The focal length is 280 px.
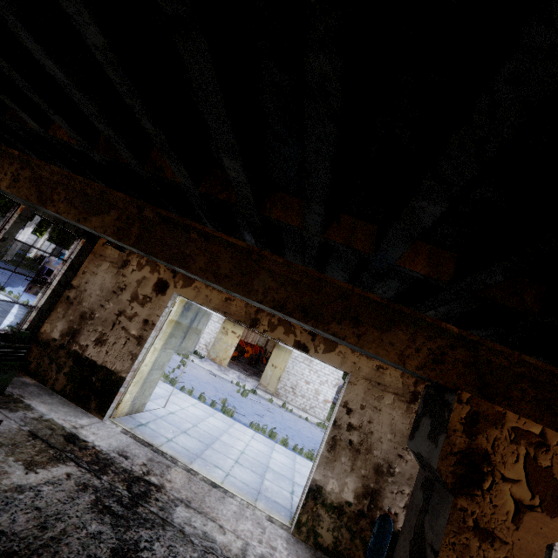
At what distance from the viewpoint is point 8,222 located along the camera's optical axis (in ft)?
21.9

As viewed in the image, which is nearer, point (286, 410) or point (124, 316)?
point (124, 316)

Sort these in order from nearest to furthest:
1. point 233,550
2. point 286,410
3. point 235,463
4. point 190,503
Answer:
point 233,550
point 190,503
point 235,463
point 286,410

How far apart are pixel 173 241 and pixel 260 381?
80.8 feet

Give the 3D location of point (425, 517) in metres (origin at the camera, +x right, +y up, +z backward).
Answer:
(1.03, -1.68, -1.96)

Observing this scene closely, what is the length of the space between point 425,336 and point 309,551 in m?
6.99

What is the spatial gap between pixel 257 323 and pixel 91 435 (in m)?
4.78

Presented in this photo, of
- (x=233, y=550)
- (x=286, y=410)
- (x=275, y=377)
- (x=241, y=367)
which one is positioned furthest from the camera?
(x=241, y=367)

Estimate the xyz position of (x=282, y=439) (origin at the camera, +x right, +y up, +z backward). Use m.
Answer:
(0.14, -7.37, -12.79)

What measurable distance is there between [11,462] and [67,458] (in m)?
0.92

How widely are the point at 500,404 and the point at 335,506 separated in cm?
637

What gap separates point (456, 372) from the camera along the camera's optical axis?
2070 mm

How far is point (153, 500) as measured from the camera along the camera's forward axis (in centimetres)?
555

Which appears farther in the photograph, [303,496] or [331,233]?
[303,496]

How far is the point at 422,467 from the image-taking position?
222 cm

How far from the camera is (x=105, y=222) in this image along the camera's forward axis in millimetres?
2691

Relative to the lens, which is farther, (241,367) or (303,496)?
(241,367)

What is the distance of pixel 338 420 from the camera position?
707 centimetres

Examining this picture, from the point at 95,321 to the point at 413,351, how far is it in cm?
903

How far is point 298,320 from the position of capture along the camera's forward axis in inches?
91.3

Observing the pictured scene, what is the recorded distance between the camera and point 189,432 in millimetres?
9617

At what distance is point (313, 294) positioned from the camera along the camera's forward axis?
2.28 m

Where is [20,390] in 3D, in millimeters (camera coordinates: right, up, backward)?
(-6645, -2858, -7172)
